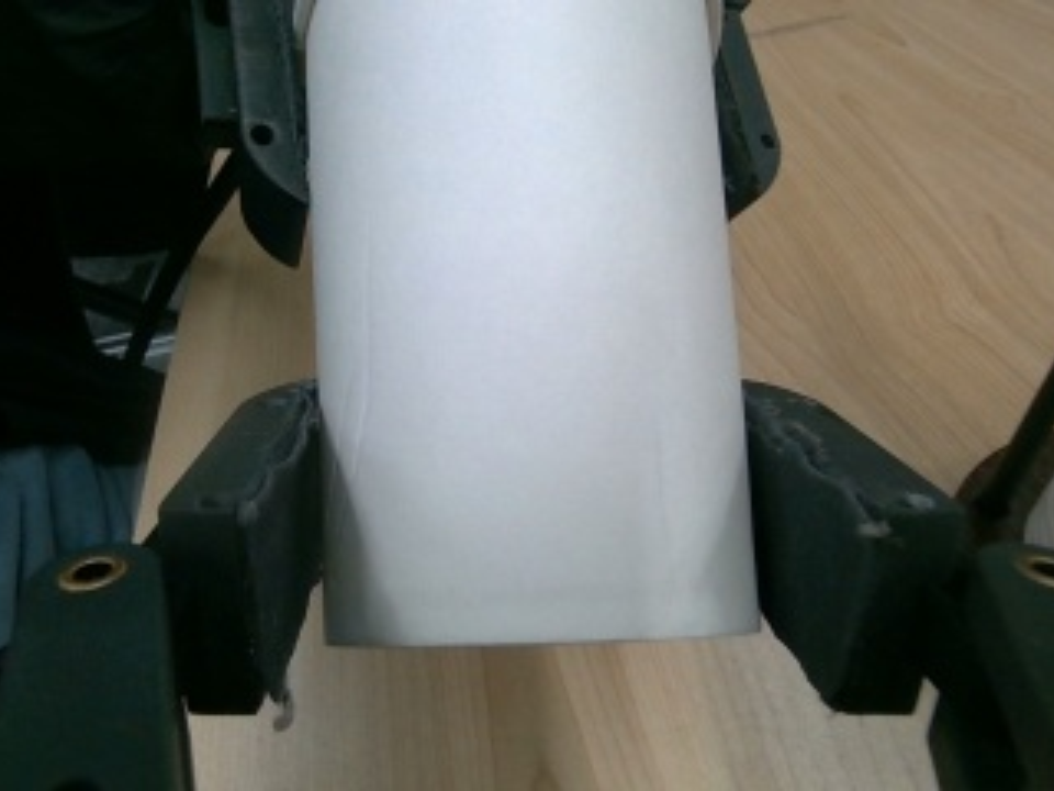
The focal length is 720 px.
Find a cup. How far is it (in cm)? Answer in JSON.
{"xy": [528, 331], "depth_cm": 7.9}
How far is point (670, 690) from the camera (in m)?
0.189
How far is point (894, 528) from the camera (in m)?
0.064
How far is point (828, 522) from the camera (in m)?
0.070
